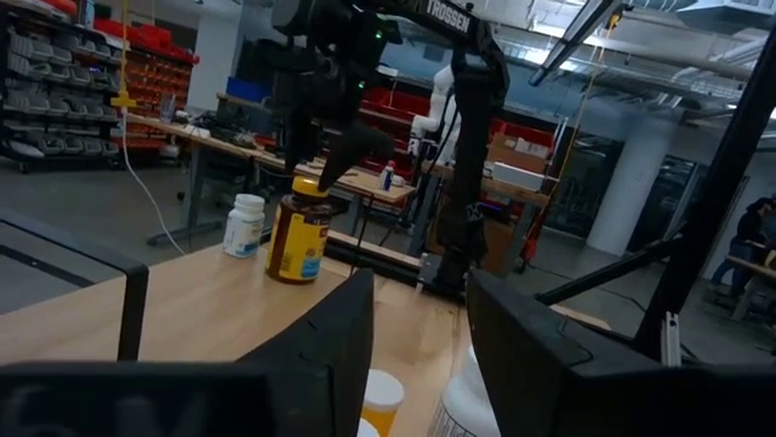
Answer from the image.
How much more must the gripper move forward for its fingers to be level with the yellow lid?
40.3 cm.
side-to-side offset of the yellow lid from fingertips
12.2 cm to the left.
